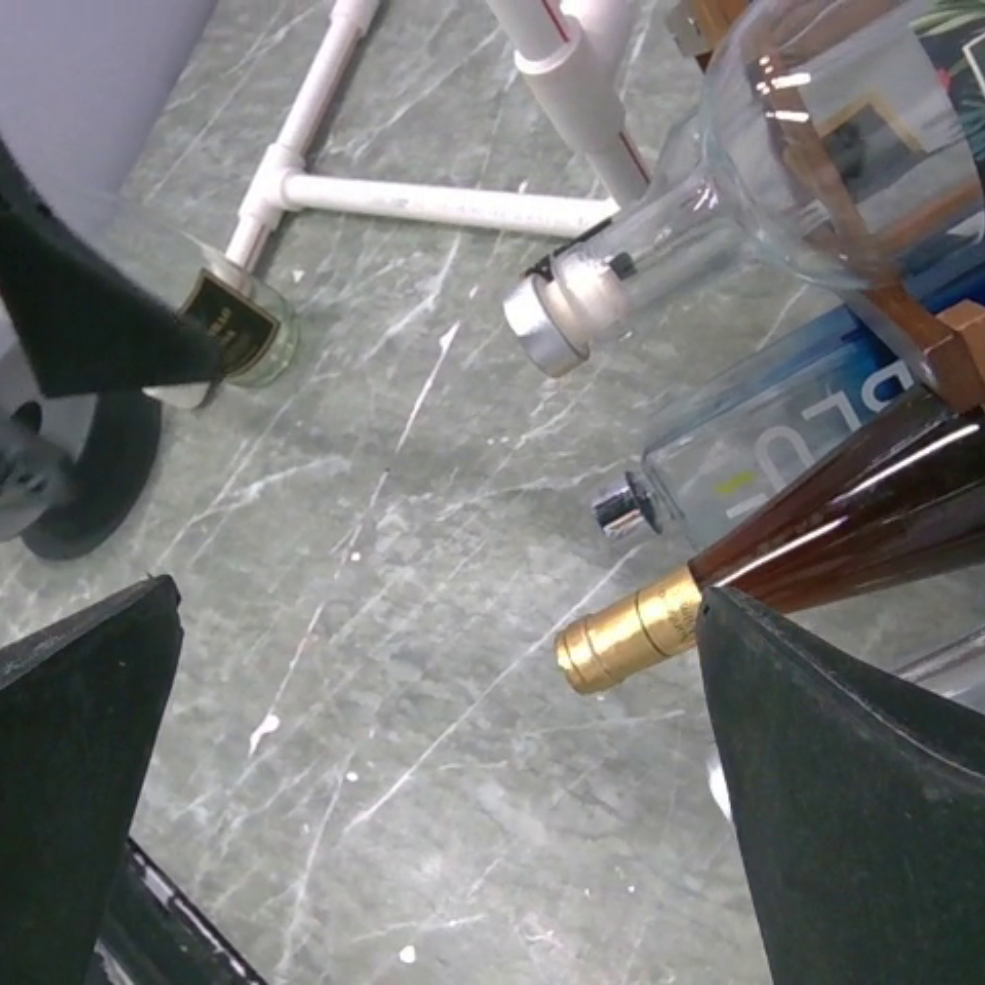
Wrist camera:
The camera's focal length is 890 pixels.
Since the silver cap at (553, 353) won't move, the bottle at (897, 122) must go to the left in the image to meet it.
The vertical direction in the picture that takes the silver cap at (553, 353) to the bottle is up.
